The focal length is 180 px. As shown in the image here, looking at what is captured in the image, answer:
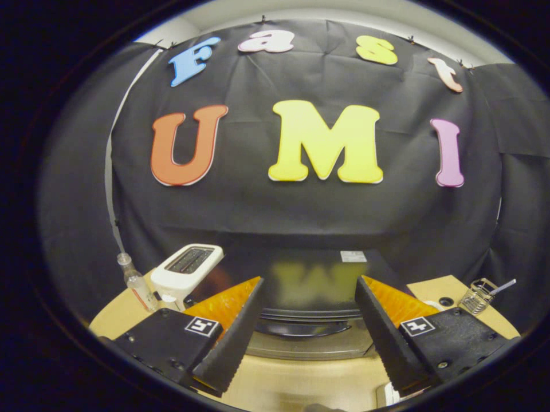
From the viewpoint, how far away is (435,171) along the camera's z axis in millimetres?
443

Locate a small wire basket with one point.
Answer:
(476,297)

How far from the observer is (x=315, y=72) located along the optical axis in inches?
18.78

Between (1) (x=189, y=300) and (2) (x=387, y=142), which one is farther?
(2) (x=387, y=142)

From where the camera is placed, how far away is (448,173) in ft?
1.386

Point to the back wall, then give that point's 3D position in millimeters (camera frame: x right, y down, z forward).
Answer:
(307, 217), at (96, 40, 535)

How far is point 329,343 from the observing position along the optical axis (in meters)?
0.242

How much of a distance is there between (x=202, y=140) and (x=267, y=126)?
22.4 cm

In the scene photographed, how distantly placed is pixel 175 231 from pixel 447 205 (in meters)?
0.992

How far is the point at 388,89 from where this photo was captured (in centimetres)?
44.5

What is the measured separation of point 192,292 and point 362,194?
517 mm

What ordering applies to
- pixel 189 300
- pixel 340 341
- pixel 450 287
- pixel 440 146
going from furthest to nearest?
pixel 440 146
pixel 450 287
pixel 340 341
pixel 189 300

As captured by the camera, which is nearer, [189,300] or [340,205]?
[189,300]

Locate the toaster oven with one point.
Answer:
(310, 286)

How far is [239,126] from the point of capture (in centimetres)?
53.6

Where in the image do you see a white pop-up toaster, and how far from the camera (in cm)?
(187, 269), 35.0 cm

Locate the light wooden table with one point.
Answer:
(296, 383)

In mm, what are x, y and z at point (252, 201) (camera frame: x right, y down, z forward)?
(-69, -17, 552)

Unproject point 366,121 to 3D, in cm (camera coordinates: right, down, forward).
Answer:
(28.3, -32.3, 48.7)

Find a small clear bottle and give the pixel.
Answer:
(136, 283)

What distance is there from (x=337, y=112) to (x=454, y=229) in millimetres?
677

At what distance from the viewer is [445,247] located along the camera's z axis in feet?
1.546

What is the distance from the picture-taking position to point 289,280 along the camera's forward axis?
0.266 m
